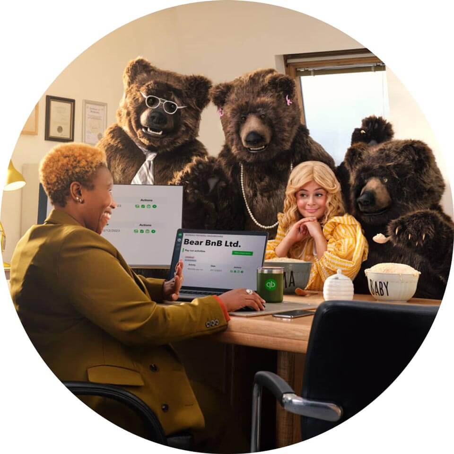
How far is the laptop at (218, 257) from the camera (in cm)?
192.5
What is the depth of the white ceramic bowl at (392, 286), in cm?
181.9
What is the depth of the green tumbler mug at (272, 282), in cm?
180.0
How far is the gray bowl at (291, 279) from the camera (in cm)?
204.1
